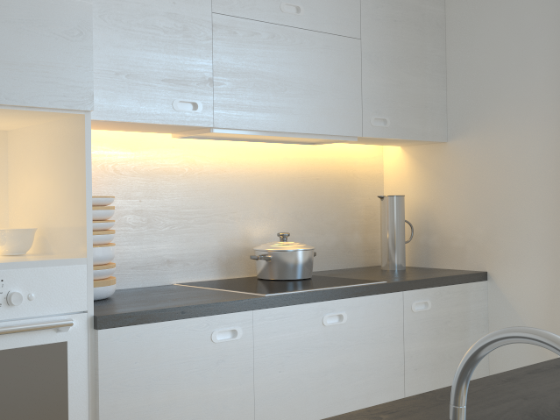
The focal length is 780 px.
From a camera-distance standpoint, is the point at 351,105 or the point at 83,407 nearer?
the point at 83,407

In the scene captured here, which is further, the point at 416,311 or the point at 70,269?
the point at 416,311

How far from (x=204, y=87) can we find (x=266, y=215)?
0.88m

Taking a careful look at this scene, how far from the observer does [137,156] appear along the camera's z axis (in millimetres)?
3019

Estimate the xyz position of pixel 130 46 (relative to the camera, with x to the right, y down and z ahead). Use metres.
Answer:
(-0.50, -0.55, 2.55)

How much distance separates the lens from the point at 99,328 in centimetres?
224

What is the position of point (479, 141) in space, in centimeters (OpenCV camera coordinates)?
(91, -31, 361)

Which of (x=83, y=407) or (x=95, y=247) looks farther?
(x=95, y=247)

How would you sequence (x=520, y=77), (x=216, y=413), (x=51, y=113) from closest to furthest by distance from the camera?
(x=51, y=113)
(x=216, y=413)
(x=520, y=77)

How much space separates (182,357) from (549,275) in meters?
1.73

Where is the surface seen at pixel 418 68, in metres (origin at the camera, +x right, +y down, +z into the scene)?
(0.63, -0.65, 3.60)

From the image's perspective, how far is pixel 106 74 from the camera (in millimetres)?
2489

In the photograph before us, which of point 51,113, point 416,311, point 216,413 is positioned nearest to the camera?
point 51,113

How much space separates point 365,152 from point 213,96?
133cm

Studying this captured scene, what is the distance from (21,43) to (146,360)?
3.30ft

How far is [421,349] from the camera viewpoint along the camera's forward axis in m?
3.27

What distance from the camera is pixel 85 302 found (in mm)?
2235

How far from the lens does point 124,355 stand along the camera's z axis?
230 cm

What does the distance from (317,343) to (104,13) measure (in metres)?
1.38

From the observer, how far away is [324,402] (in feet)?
9.45

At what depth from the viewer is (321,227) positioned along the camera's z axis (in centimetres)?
372

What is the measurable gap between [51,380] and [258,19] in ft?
5.06

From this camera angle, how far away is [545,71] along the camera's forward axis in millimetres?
3375
